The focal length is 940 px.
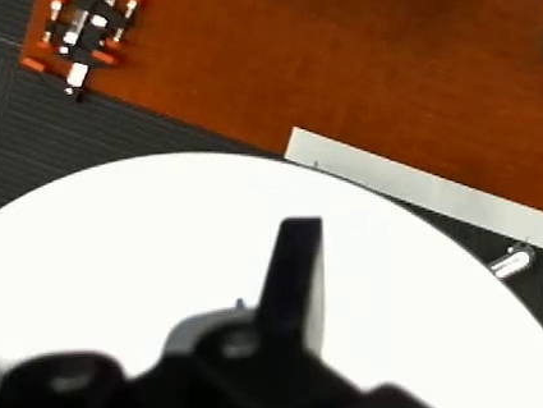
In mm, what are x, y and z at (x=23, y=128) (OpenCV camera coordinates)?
(-412, -130, 1652)

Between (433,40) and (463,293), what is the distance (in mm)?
860

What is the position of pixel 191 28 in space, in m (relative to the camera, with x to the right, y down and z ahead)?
(-0.127, -0.284, 1.532)

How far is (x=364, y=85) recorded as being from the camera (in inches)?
57.88

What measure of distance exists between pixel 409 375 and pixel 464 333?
49 mm

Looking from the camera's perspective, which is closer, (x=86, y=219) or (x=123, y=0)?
(x=86, y=219)

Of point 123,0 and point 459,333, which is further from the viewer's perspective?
point 123,0

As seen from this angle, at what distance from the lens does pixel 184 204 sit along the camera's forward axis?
673 millimetres

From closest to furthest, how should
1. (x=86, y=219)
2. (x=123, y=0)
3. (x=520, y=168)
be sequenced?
1. (x=86, y=219)
2. (x=520, y=168)
3. (x=123, y=0)

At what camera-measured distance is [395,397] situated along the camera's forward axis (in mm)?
98

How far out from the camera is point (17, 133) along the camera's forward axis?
1656 millimetres

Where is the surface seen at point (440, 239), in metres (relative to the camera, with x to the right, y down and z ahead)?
(0.115, 0.025, 0.633)

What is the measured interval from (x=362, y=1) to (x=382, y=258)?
0.880 m

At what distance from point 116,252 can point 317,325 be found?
560 millimetres

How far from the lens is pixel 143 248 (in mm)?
686

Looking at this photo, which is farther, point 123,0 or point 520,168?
point 123,0

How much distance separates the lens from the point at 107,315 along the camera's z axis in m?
0.701

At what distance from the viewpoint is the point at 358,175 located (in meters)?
1.485

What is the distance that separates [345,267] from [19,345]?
249mm

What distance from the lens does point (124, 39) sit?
5.115ft

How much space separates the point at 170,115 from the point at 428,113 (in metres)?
0.425

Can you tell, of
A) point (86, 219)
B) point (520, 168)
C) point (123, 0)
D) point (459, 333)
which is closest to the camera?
point (459, 333)

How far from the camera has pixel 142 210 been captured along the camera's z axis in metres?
0.681
